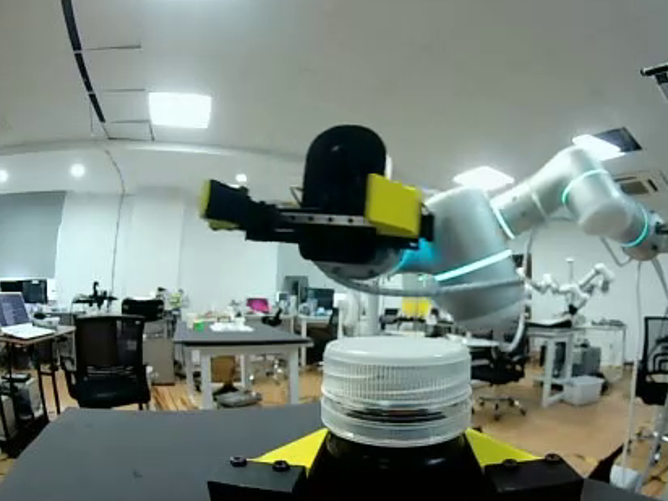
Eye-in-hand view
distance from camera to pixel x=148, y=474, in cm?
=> 31.7cm
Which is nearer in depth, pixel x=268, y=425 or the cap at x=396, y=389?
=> the cap at x=396, y=389
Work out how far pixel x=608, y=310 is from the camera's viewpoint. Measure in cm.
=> 405.4cm
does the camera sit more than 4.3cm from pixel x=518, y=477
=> yes
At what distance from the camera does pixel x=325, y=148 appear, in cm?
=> 29.0cm
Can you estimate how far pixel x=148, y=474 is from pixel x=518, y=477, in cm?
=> 44.2cm
